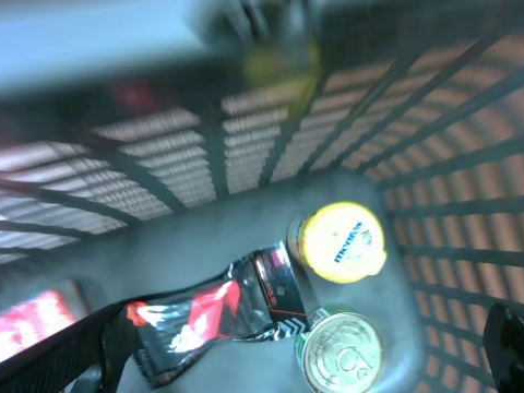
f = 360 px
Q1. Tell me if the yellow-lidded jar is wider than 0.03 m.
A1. Yep

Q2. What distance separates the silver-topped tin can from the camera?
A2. 0.309 m

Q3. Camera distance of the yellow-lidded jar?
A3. 0.241 m

